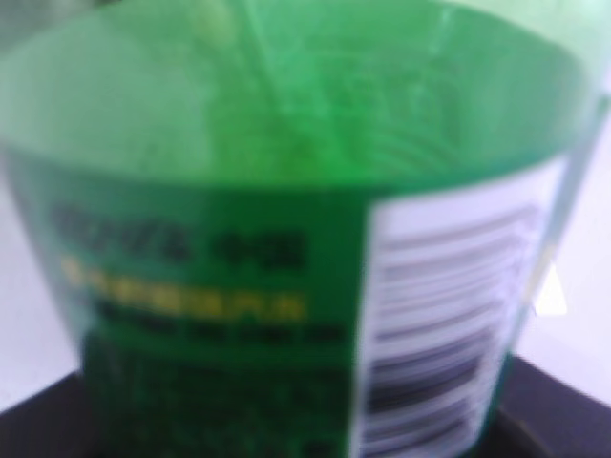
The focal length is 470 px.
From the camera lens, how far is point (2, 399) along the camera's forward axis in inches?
6.02
